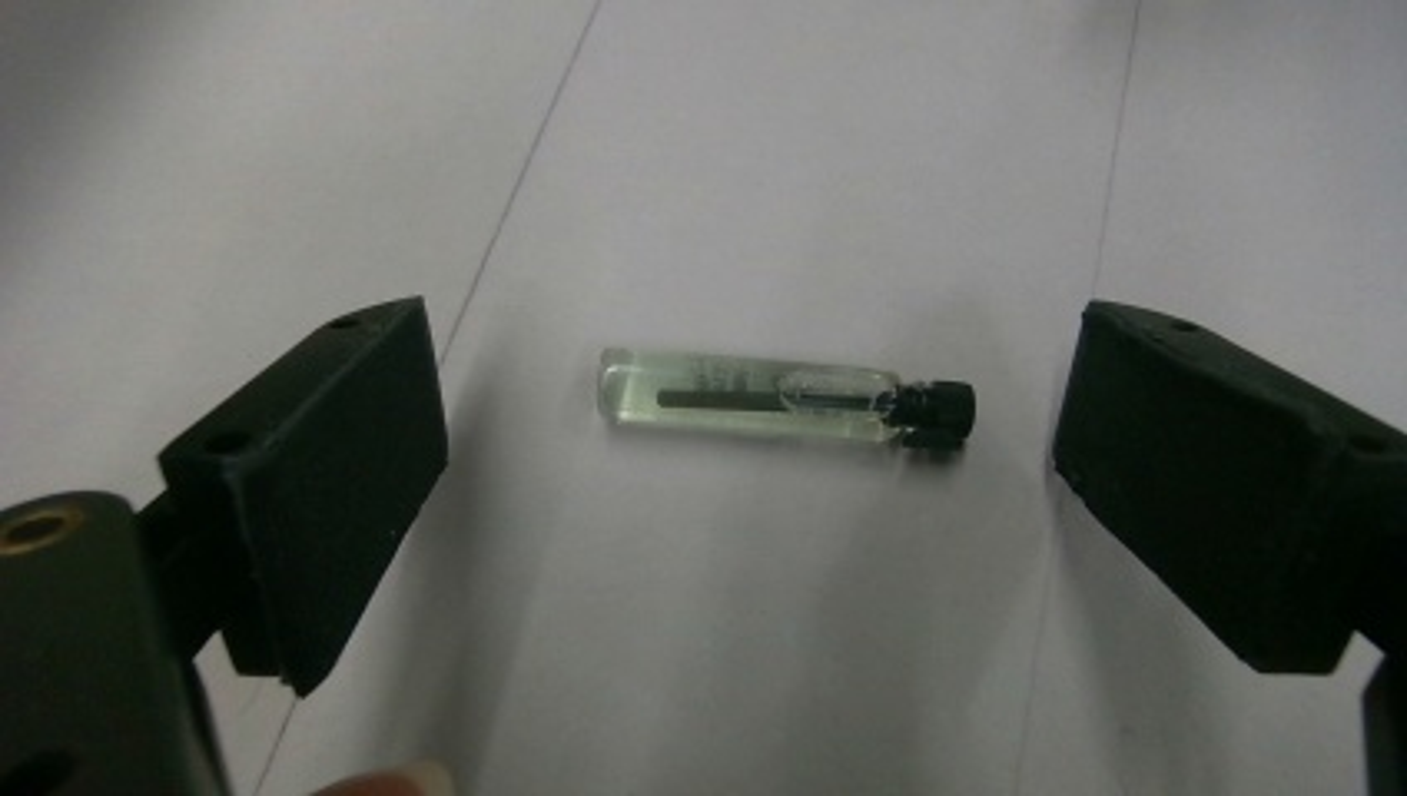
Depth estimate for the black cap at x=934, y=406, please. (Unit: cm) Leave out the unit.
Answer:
10.3
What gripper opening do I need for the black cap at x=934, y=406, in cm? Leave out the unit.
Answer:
1.2
